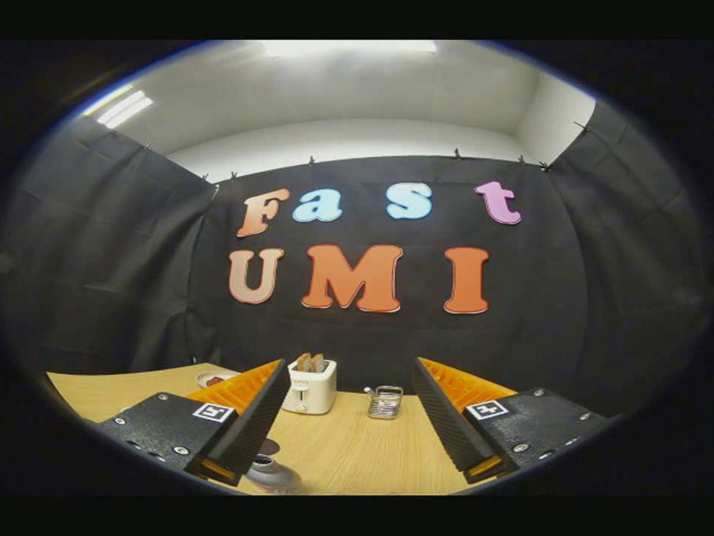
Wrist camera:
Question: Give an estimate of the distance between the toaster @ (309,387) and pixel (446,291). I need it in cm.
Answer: 57.9 centimeters.

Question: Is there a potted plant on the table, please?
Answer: No, there is no potted plant to be seen on the table.

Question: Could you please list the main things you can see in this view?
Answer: Toaster with bread, wire rack, grey rounded object, table, black curtains, colourful letters, gripper jaws

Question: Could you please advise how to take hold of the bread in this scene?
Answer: Grip the exposed top gently and lift straight up.

